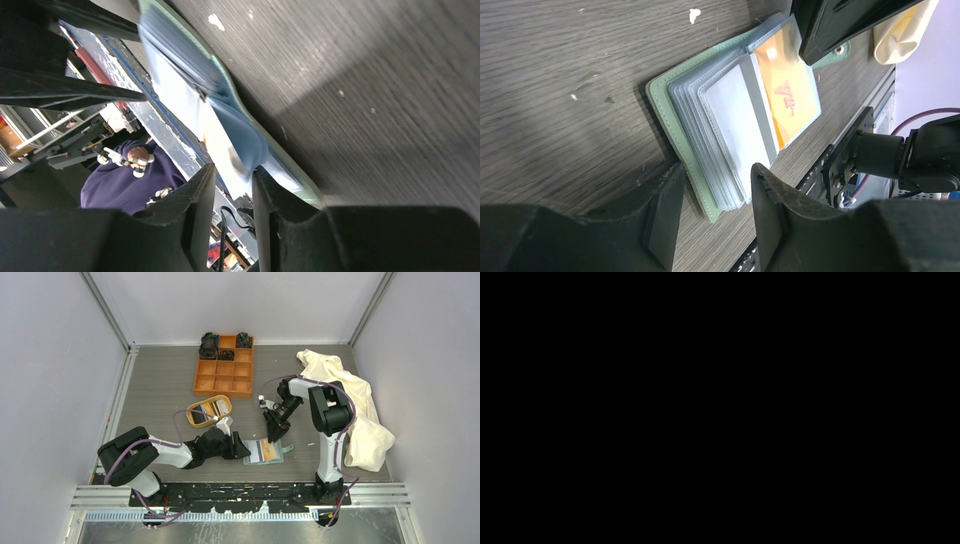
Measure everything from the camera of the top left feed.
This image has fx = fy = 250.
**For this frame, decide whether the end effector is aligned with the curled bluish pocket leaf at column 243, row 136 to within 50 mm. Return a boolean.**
True

